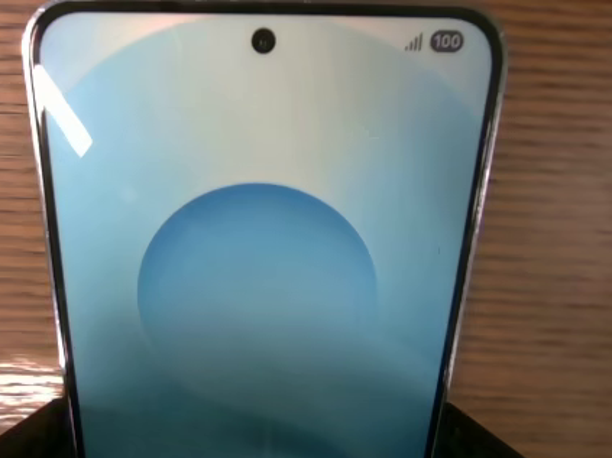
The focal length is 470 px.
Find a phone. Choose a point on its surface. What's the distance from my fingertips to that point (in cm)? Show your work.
Where the fingertips would meet: at (249, 427), depth: about 9.5 cm
Phone: at (264, 132), depth: about 7.5 cm
Forward = object depth - fingertip depth = 7.5 - 9.5 = -2.0 cm
Right of the fingertips: about 0.3 cm
Down from the fingertips: about -5.4 cm
Total distance = sqrt(forward^2 + right^2 + down^2) = sqrt((-2.0)^2 + 0.3^2 + (-5.4)^2) = 5.8 cm
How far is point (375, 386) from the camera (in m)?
0.09
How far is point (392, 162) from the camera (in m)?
0.08
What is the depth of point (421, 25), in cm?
7.1
